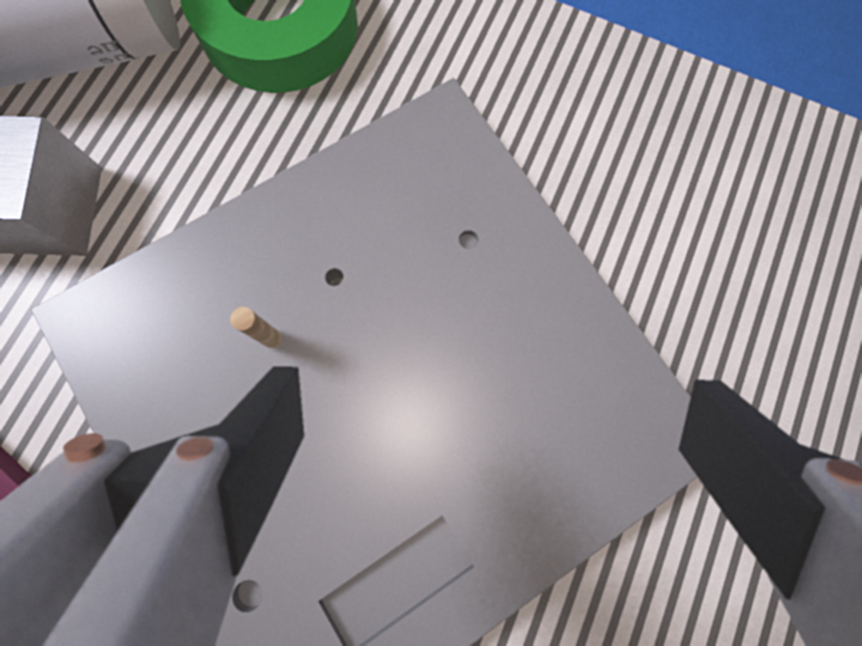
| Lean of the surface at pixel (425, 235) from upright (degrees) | 90 |
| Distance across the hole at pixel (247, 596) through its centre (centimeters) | 1 |
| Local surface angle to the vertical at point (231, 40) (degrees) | 90 |
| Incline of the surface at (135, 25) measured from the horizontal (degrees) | 80 |
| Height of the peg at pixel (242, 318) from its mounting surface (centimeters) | 3 |
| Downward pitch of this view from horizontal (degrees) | 77 |
